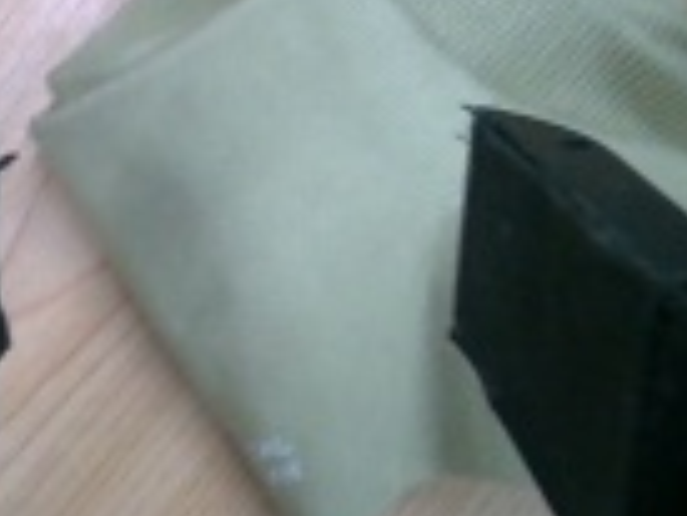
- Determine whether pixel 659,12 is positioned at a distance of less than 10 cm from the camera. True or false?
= False
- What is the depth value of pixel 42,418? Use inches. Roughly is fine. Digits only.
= 7
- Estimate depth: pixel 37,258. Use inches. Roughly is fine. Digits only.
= 7
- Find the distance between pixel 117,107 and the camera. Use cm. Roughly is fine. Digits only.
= 16
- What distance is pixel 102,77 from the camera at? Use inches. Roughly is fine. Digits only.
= 7
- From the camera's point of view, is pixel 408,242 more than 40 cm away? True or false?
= False
